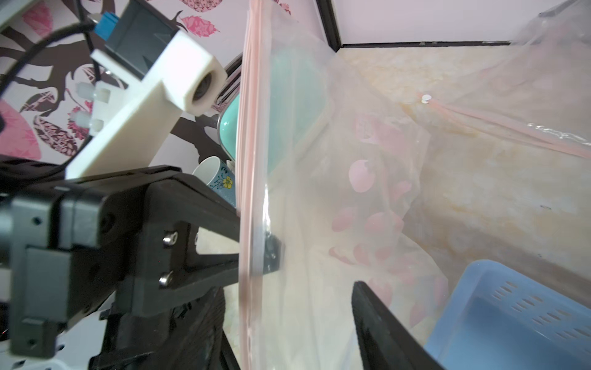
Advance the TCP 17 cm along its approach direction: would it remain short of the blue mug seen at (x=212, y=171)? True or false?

True

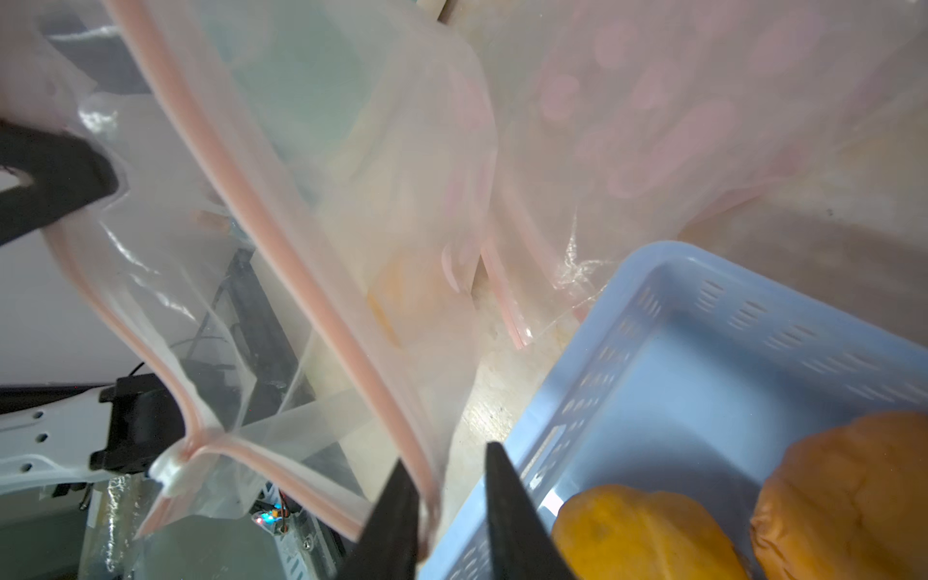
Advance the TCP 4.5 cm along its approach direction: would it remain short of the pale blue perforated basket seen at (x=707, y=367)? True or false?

True

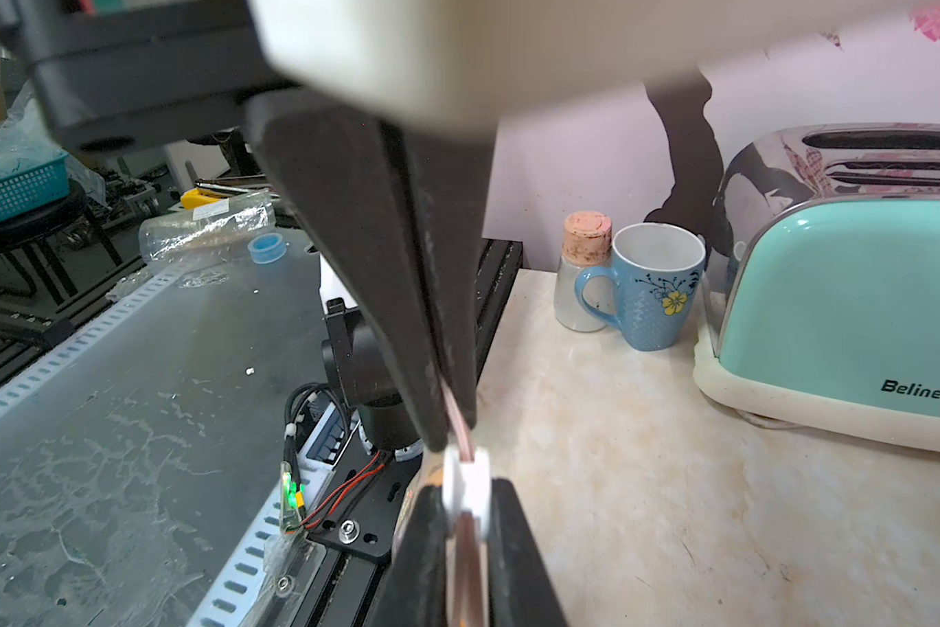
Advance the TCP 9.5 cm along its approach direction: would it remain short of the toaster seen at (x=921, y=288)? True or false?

True

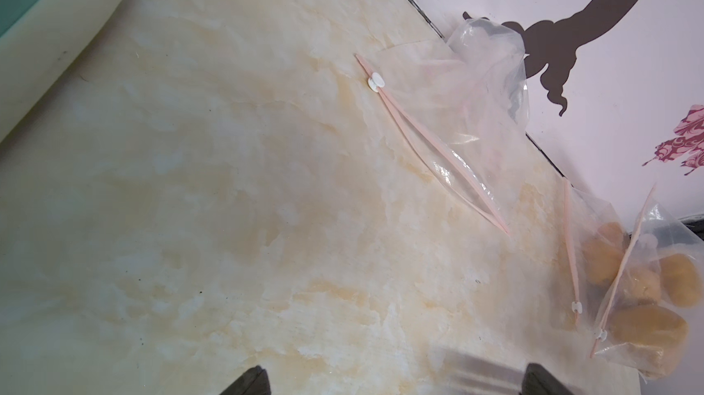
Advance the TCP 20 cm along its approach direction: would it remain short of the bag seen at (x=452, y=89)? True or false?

True

